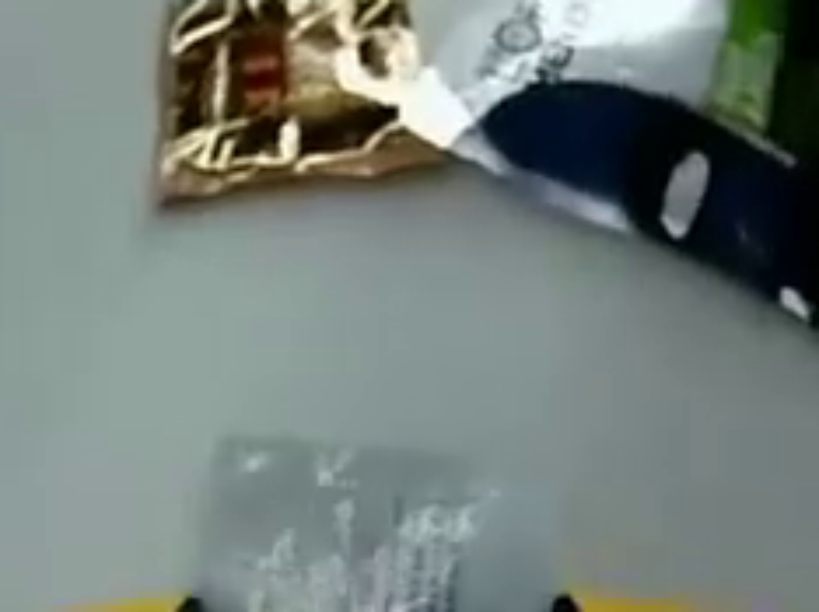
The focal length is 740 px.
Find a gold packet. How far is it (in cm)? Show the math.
Pixel: (281, 78)
Edges: (161, 101), (418, 68)
Size in pixels = sqrt((418 - 161)^2 + (101 - 68)^2) = 259 px
True size: about 6.1 cm
Distance = focal length * true size / size in pixels = 740 * 6.1 / 259 = 17.4 cm
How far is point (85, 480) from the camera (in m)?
0.133
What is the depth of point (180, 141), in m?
0.164
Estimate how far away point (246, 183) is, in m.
0.159
